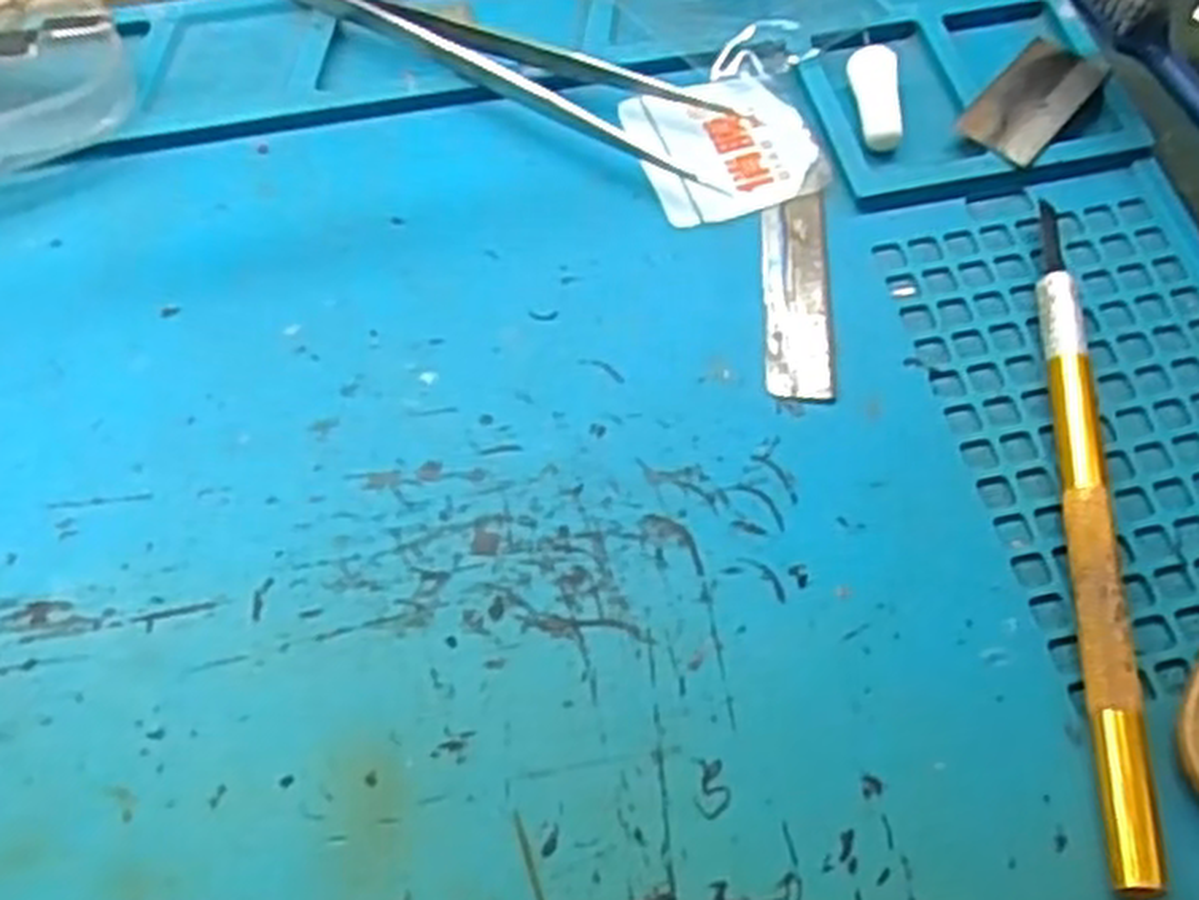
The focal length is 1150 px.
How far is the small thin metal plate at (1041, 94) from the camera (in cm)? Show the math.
Edge pixels: (1074, 51), (988, 150)
Real size ≈ 2.9 cm
Size in the image = sqrt((1074 - 988)^2 + (150 - 51)^2) = 131 px
Distance = focal length * real size / size in the image = 1150 * 2.9 / 131 = 25.5 cm
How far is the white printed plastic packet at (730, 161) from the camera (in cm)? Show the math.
Edge pixels: (641, 166), (811, 133)
Real size ≈ 3.7 cm
Size in the image = sqrt((811 - 641)^2 + (166 - 133)^2) = 173 px
Distance = focal length * real size / size in the image = 1150 * 3.7 / 173 = 24.6 cm
